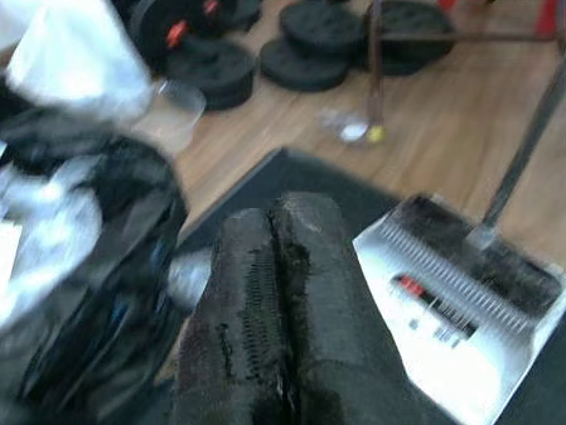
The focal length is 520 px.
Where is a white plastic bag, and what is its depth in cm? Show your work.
Pixel: (77, 62)
Edge pixels: (35, 15), (140, 59)
Apparent size = √((140 - 35)² + (59 - 15)²) = 114 px
Actual size ≈ 21.6 cm
Distance from the camera = focal length · actual size / apparent size = 520 · 21.6 / 114 = 98.5 cm
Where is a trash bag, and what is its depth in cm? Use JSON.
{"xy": [59, 376], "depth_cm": 51.9}
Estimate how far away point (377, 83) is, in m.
1.032
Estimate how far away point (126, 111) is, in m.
1.048
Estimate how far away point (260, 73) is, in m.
1.213
